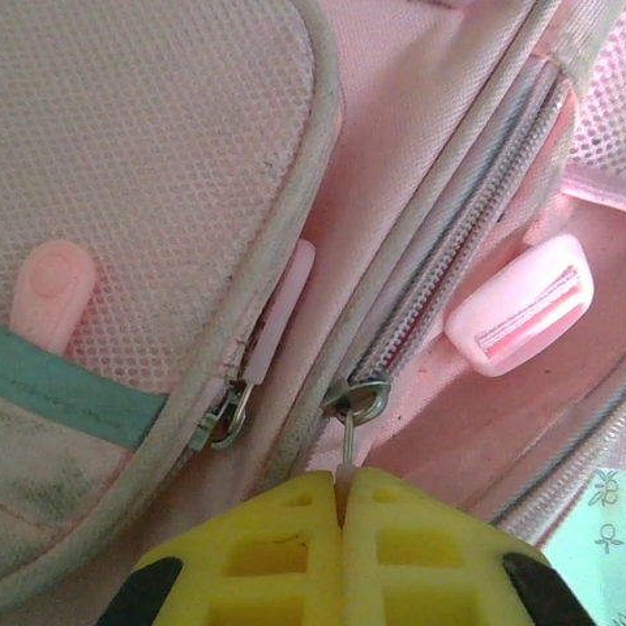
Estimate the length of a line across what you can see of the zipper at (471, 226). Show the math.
True size ≈ 8.9 cm
Edges: (342, 421), (565, 84)
Size in the image = √((565 - 342)² + (421 - 84)²) = 404 px
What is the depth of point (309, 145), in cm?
9.6
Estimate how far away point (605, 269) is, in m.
0.144
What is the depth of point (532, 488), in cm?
12.1
